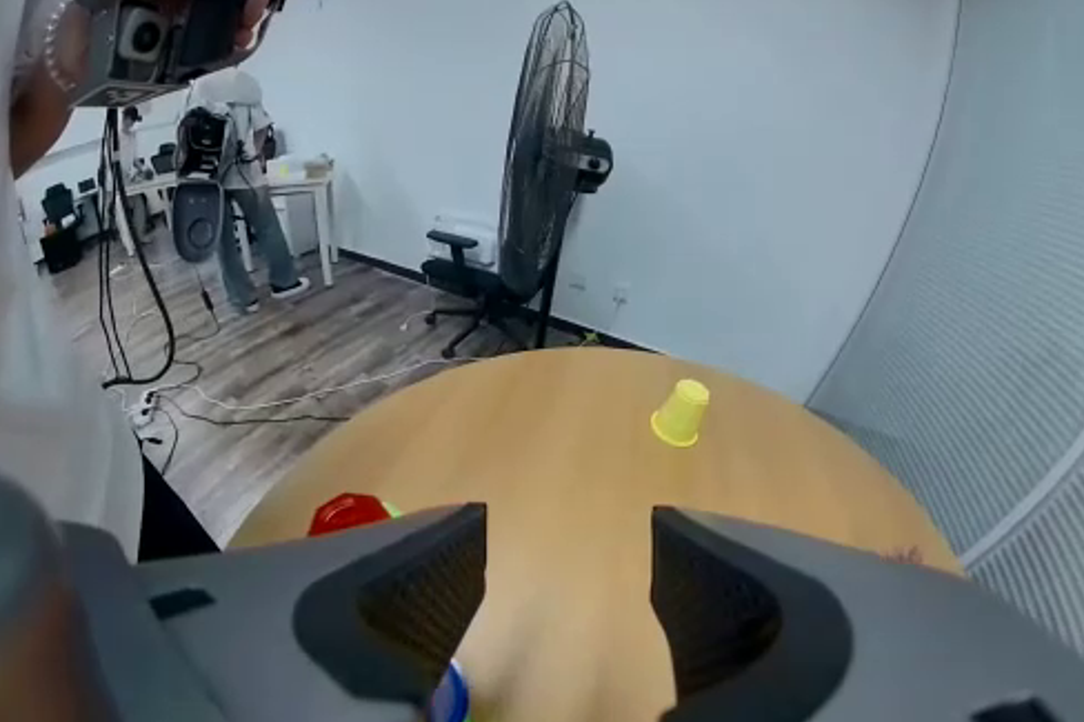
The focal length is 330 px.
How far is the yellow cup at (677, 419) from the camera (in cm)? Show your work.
Actual size ≈ 9.8 cm
Opposite edges: (669, 445), (690, 379)
Size in pixels = sqrt((690 - 669)^2 + (445 - 379)^2) = 69 px
Distance = focal length * actual size / size in pixels = 330 * 9.8 / 69 = 46.9 cm
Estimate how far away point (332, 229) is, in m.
2.451
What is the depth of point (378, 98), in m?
1.821
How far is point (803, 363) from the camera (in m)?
1.564
